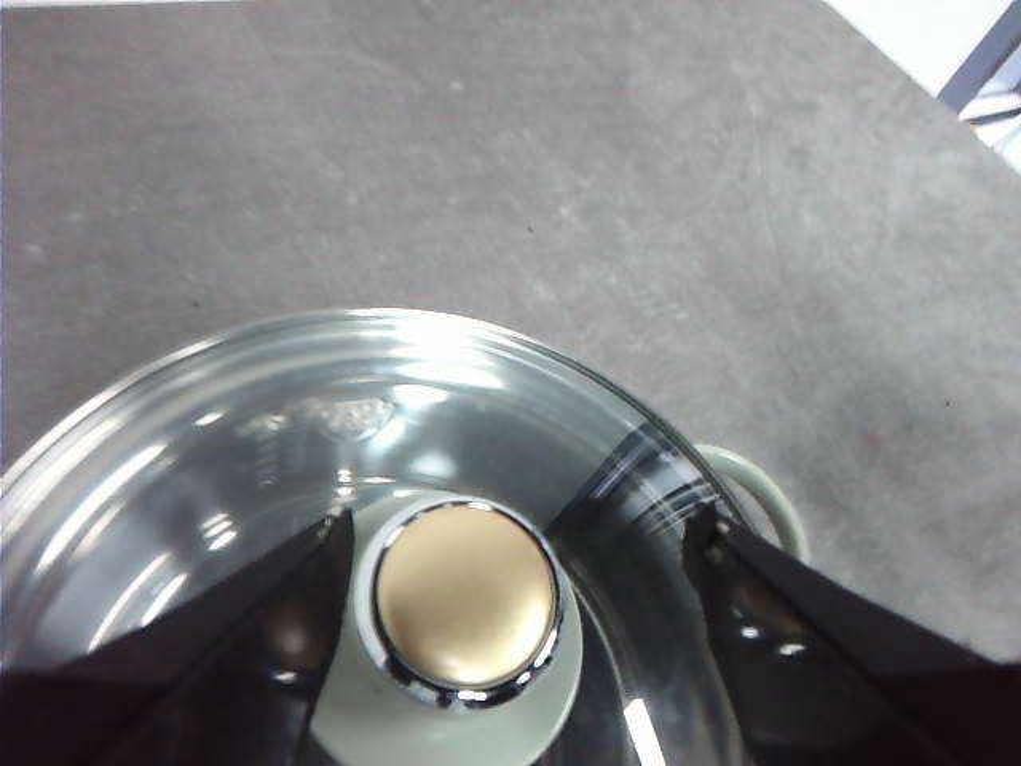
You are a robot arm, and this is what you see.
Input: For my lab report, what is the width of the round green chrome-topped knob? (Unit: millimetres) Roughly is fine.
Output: 39 mm
